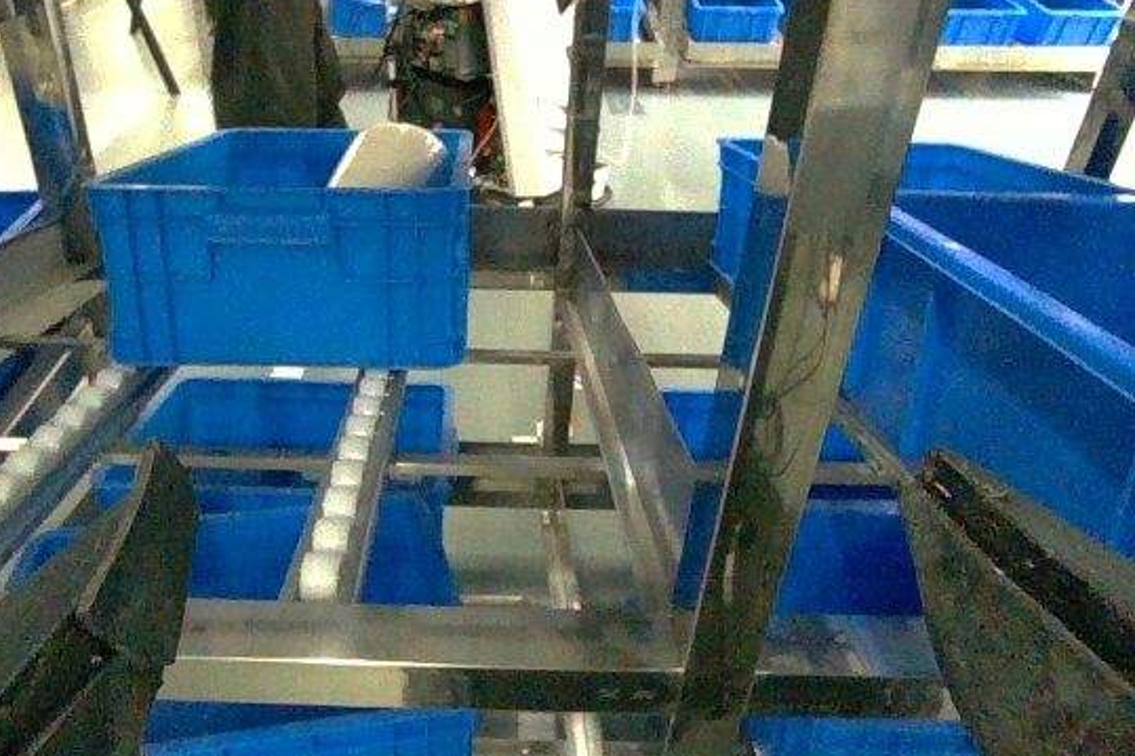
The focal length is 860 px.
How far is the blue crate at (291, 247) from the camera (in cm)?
72.3
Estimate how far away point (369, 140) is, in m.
0.985
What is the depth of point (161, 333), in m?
0.732
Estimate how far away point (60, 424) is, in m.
0.660
